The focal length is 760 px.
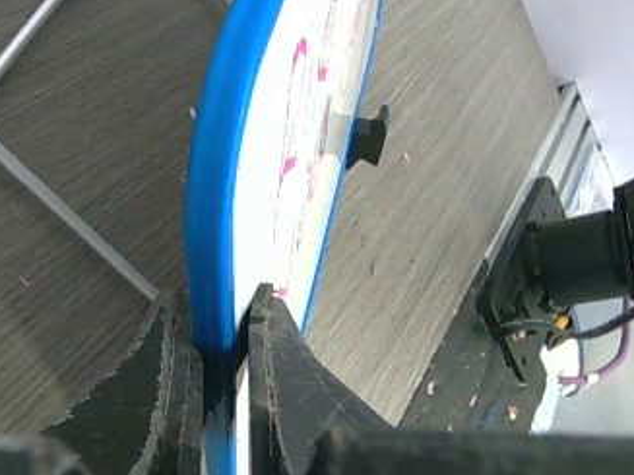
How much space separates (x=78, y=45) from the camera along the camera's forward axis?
27.3 centimetres

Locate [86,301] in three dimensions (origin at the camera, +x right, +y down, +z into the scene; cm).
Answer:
(-7.8, 2.2, 25.2)

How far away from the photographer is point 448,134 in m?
0.529

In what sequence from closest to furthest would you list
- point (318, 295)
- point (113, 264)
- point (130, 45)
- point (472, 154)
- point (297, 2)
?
point (297, 2)
point (113, 264)
point (130, 45)
point (318, 295)
point (472, 154)

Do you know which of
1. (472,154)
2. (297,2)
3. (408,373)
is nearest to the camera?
(297,2)

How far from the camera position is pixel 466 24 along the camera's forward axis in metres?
0.606

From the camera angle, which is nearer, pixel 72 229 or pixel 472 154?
pixel 72 229

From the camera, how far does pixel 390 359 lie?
404mm

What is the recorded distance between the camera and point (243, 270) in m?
0.118

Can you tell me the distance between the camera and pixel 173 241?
29.2cm

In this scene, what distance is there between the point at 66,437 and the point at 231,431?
5.4 cm

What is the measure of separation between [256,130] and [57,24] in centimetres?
19.5

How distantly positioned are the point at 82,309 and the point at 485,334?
1.042 feet

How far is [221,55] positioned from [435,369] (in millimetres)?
370

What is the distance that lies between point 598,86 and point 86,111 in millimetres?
645

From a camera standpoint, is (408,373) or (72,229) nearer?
(72,229)

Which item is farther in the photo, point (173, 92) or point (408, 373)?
point (408, 373)

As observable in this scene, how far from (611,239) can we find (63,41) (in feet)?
1.289

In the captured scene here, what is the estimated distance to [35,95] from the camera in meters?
0.252

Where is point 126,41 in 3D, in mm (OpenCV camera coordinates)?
(-75, -78, 294)

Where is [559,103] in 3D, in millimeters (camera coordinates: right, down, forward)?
(234, -131, 764)

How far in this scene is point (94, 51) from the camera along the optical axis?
0.279 metres

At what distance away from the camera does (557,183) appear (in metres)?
0.690
